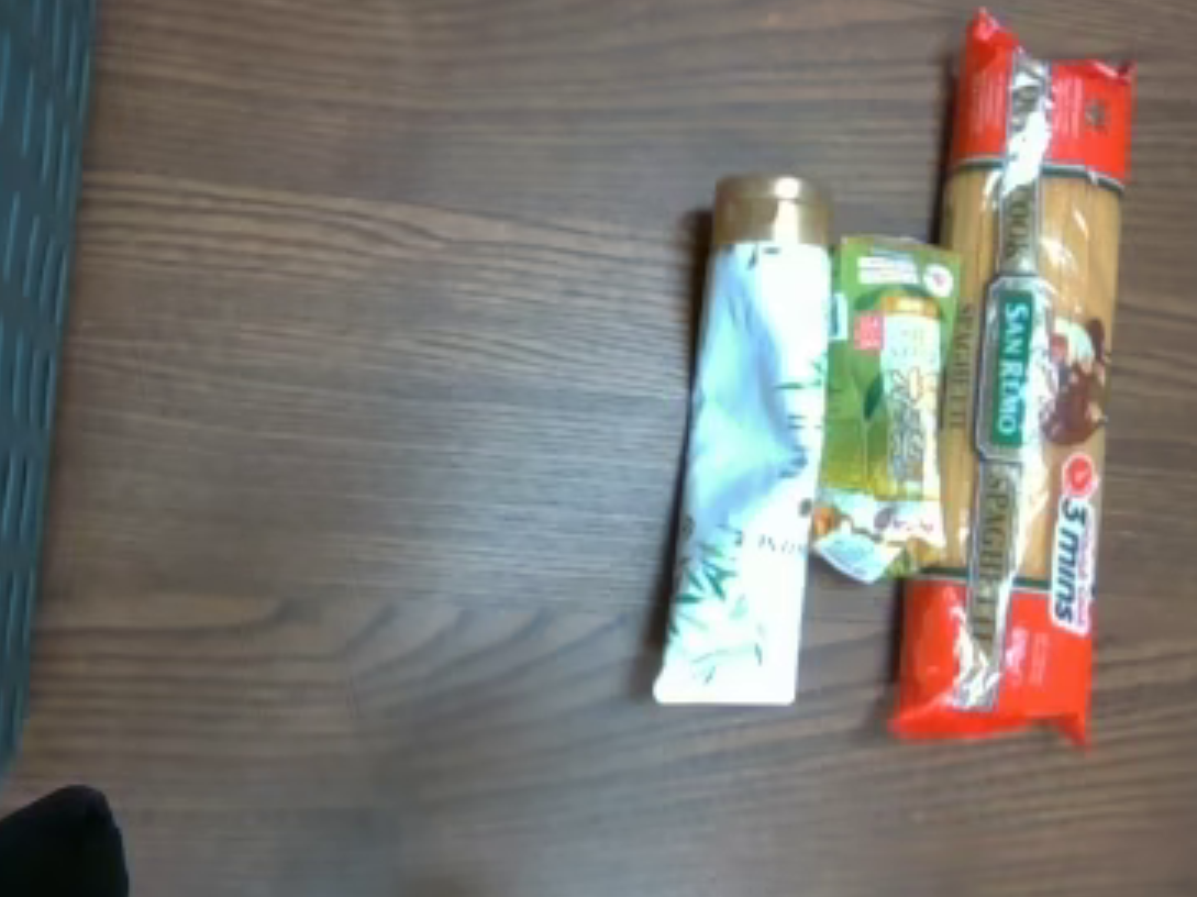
Find the distance between the green packet @ (878, 535) and the camera. (Unit: cm) Tell me briefly.
=> The range from the camera to the green packet @ (878, 535) is 42.8 cm.
How wide should I open the fingers to get around the green packet @ (878, 535) in cm? Tell me briefly.
=> Measured across, the green packet @ (878, 535) comes to 4.1 cm.
